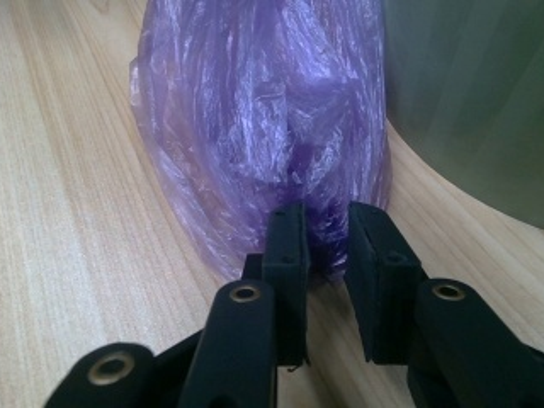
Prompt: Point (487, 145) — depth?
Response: 4.1 inches.

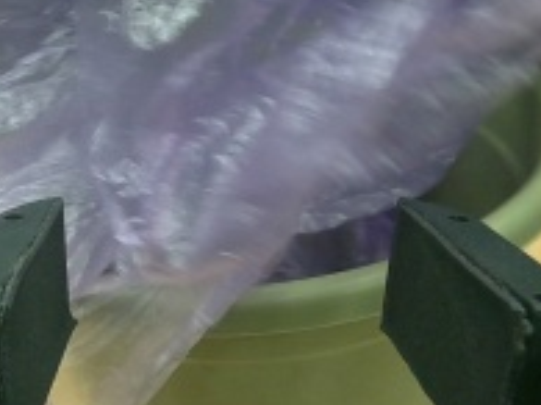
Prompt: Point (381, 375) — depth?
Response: 7.3 inches.

